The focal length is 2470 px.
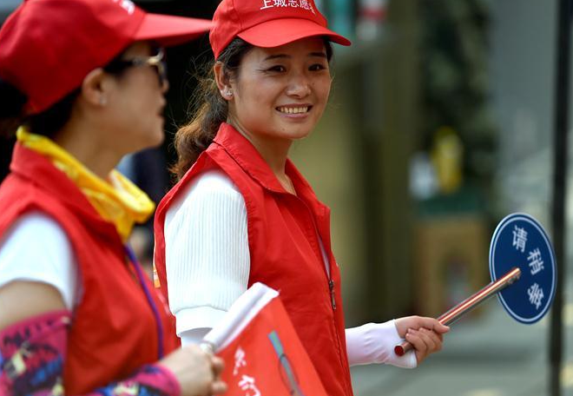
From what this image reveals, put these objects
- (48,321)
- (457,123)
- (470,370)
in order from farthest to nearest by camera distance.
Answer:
(457,123)
(470,370)
(48,321)

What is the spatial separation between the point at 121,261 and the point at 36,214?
23cm

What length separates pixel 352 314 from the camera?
1475cm

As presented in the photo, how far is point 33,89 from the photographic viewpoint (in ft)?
12.1

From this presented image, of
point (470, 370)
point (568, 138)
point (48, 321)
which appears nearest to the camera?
point (48, 321)

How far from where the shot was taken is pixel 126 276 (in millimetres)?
3749

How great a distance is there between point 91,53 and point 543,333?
1127 centimetres

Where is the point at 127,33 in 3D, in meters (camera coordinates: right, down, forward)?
(-0.24, -0.25, 3.70)

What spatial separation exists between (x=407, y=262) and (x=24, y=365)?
480 inches

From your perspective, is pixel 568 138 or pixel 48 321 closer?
pixel 48 321

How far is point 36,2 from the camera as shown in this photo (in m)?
3.66

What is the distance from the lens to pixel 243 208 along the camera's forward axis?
439 cm

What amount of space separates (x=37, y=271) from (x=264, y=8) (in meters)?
1.20

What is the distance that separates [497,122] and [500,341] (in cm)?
623

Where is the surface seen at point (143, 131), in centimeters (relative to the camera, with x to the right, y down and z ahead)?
(-22, -10, 381)

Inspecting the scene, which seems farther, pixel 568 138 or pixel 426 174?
pixel 426 174

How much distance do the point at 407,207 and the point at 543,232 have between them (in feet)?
34.5

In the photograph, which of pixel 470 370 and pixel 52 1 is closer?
pixel 52 1

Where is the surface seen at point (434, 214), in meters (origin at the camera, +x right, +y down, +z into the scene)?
(0.94, 0.11, 15.68)

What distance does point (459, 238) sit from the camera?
1523 centimetres

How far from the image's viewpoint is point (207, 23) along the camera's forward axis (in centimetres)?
406

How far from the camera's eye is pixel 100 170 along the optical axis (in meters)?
3.82

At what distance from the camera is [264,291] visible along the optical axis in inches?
154
